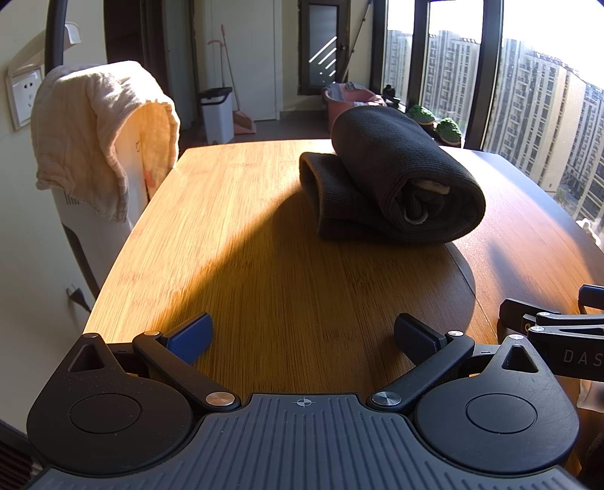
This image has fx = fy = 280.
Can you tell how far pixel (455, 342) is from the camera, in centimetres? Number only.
8.5
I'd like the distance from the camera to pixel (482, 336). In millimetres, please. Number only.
127
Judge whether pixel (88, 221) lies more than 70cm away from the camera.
no
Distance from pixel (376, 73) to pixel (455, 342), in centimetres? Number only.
267.6
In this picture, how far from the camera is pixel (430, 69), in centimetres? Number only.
144.0
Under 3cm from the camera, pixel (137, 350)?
no
